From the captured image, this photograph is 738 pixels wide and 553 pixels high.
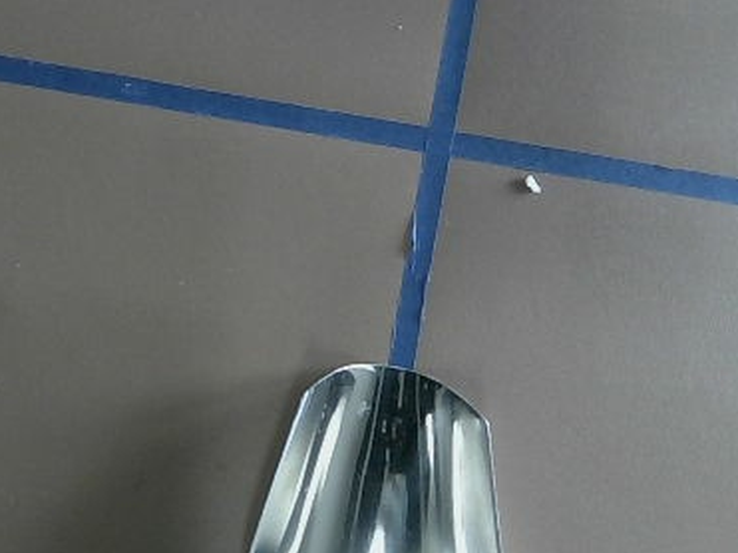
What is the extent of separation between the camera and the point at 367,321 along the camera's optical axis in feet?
1.19

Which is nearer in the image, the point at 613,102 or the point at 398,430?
the point at 398,430

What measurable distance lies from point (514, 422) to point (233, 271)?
125 millimetres

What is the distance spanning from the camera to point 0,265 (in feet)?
1.15

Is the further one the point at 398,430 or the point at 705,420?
the point at 705,420

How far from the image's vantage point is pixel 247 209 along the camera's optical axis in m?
0.36

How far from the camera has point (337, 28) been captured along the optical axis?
36.2 cm

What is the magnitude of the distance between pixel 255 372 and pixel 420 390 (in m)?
0.06

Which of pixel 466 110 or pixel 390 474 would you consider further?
pixel 466 110

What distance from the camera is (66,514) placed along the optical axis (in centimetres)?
35.0

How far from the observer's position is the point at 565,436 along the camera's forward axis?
1.205ft

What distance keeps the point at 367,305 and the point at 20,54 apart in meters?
0.17

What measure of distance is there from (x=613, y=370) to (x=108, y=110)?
223 millimetres

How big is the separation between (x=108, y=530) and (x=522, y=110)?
0.757 feet

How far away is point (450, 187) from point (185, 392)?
13.1 centimetres

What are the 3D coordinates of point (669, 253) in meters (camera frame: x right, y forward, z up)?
(0.118, 0.372, 0.009)

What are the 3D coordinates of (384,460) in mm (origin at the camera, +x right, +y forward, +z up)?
(6, 344, -69)

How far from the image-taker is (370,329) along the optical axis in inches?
14.23

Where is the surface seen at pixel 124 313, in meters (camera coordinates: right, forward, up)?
(-0.095, 0.353, -0.014)

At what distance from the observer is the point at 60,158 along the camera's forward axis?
35.2 centimetres

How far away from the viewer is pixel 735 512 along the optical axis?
373mm
